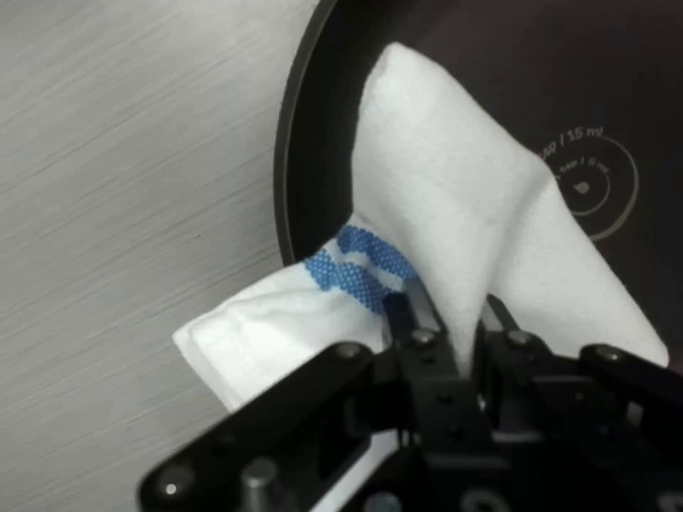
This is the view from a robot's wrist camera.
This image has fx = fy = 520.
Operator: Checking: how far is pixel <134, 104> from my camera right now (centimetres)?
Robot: 28.7 centimeters
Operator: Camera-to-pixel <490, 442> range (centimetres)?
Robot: 8.7 centimeters
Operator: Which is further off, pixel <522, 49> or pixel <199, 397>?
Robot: Pixel <199, 397>
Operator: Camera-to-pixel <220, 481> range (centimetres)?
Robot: 8.3 centimeters
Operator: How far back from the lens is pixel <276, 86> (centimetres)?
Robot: 27.9 centimeters
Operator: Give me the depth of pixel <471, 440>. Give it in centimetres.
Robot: 8.8 centimeters
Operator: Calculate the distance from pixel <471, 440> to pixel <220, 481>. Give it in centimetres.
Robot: 4.2 centimeters
